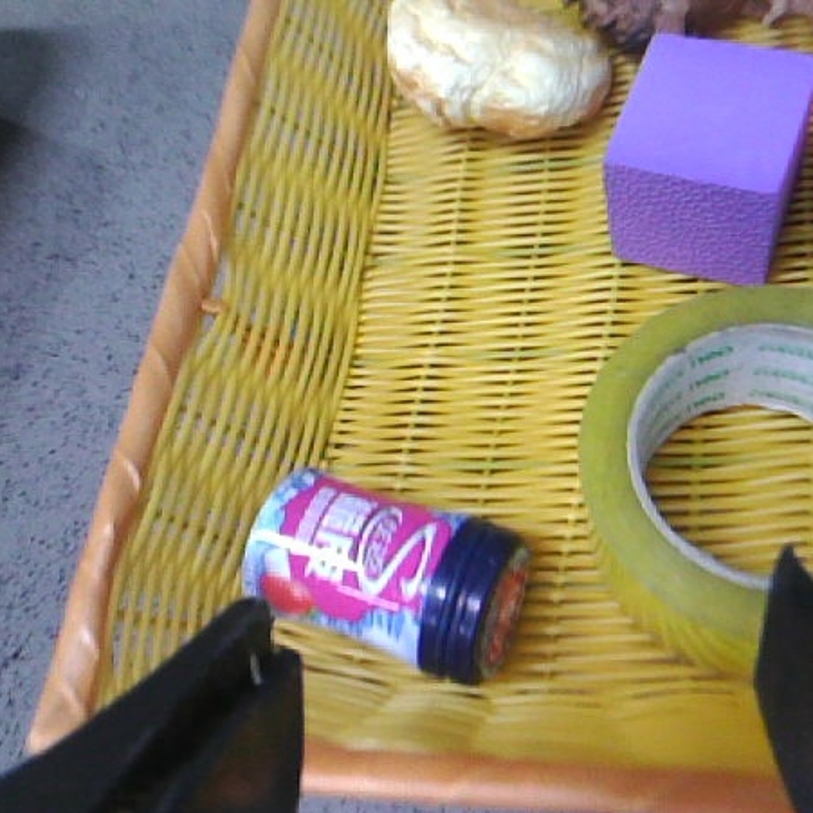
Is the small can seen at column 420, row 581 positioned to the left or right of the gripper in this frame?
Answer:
left
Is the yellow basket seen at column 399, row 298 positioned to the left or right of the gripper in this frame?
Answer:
left
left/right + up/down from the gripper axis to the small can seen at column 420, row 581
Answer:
1.1 in to the left and 2.5 in down
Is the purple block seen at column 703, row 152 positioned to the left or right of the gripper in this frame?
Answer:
right
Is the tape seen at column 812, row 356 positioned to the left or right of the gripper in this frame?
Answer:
right
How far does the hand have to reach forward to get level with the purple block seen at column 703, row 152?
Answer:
about 8.2 in
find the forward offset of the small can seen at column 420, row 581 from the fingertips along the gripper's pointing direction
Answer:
about 4.8 in
